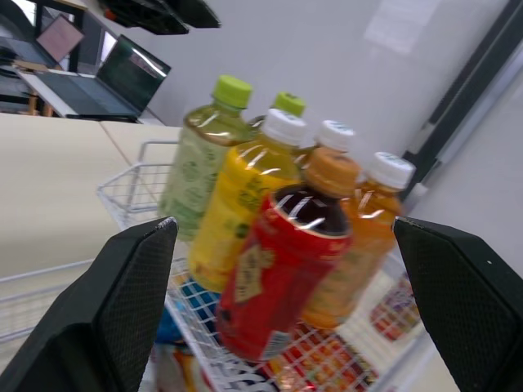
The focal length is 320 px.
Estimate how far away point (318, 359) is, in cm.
30.2
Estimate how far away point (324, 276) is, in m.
0.205
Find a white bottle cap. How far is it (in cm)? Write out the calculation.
Location: (282, 126)
Edge pixels: (264, 118), (303, 136)
Apparent span = √((303 - 264)² + (136 - 118)²) = 43 px
Physical span ≈ 3.3 cm
Depth = focal length × physical span / apparent span = 320 × 3.3 / 43 = 24.6 cm
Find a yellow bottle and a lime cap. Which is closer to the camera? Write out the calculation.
Yellow bottle: at (258, 167), depth ≈ 23.7 cm
Lime cap: at (233, 91), depth ≈ 27.6 cm
Compare the depths: 23.7 < 27.6
Closer: yellow bottle
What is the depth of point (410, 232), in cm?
9.3
